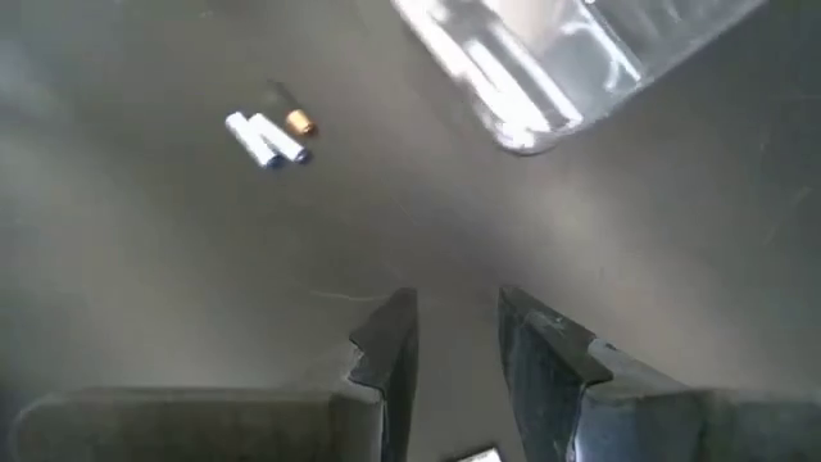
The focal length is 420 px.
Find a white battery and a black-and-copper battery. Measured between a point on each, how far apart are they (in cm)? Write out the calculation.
White battery: pixel (284, 143), depth ≈ 27.4 cm
Black-and-copper battery: pixel (284, 109), depth ≈ 28.2 cm
Offset in the image plane ≈ 2.5 cm
Depth offset = 28.2 − 27.4 = 0.8 cm
Distance = √(offset in the image plane² + depth offset²) = √(2.5² + 0.8²) = 2.6 cm
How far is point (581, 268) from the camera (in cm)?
25.1
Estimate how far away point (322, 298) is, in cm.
27.8
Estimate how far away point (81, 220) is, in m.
0.310
